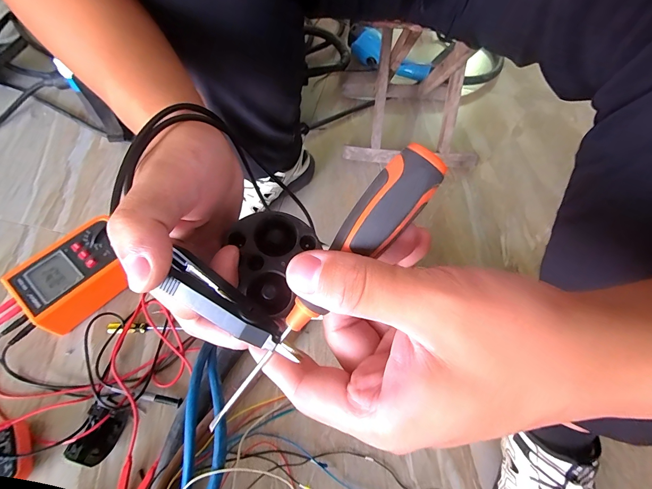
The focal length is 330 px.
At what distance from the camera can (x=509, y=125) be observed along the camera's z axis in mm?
774

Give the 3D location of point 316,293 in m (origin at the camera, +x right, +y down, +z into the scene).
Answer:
(-0.003, 0.018, 0.126)

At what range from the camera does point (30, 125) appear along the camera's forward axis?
2.362 feet

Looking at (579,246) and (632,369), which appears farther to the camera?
(579,246)

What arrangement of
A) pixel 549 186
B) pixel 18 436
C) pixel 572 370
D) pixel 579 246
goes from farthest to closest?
pixel 549 186 > pixel 18 436 > pixel 579 246 > pixel 572 370

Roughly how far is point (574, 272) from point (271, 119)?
1.134 feet

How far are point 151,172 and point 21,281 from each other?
476mm

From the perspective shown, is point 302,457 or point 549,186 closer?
point 302,457

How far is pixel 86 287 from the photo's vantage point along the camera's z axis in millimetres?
468

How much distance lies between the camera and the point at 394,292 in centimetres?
11.4

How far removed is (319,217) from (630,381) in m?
0.53

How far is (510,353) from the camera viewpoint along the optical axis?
0.10 metres

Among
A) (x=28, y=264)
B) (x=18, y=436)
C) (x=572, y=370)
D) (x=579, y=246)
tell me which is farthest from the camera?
(x=28, y=264)

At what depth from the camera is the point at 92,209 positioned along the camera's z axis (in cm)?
60.5

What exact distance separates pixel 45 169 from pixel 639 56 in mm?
862

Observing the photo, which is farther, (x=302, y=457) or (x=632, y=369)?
(x=302, y=457)

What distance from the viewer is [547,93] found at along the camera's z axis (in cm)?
82.5

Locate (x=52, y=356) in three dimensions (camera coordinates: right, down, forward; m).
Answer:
(-0.390, 0.160, 0.472)

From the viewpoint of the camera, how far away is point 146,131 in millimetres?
169

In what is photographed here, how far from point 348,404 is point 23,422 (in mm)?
493

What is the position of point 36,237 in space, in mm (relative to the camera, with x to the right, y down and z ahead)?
(-501, -12, 573)

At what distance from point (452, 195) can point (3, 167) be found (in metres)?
0.89

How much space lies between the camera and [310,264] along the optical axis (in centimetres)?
12.7
